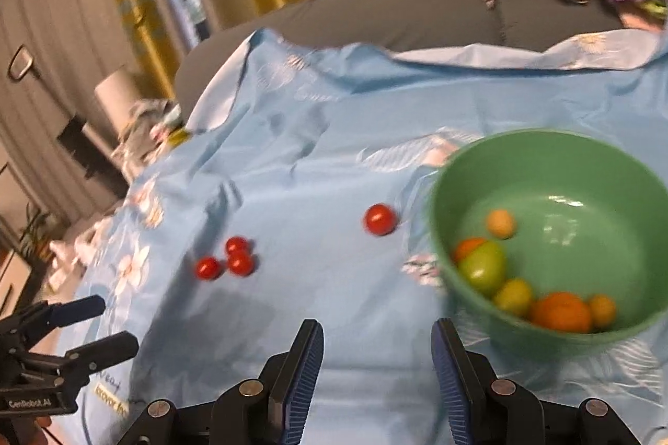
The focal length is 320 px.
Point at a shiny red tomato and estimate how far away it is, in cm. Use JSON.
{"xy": [380, 219], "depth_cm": 30.4}
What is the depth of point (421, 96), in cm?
51.0
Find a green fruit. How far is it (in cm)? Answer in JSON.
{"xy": [484, 266], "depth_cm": 20.6}
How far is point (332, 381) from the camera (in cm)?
20.5
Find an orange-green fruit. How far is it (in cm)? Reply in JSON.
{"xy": [563, 311], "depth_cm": 18.6}
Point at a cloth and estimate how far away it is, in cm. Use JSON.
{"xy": [322, 135], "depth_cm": 47.2}
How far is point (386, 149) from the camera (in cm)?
36.5
